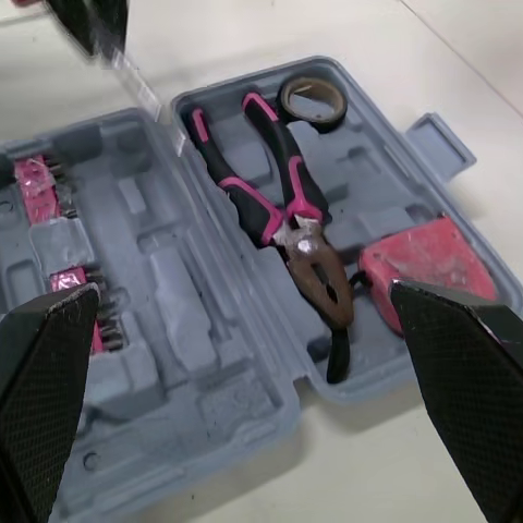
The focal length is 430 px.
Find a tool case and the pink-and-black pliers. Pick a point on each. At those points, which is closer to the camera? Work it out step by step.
Tool case: at (196, 392), depth ≈ 18.6 cm
Pink-and-black pliers: at (292, 228), depth ≈ 22.6 cm
Compare the depths: 18.6 < 22.6
Closer: tool case
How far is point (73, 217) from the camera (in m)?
0.230
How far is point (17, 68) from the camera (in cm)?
29.7
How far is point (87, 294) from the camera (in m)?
0.097
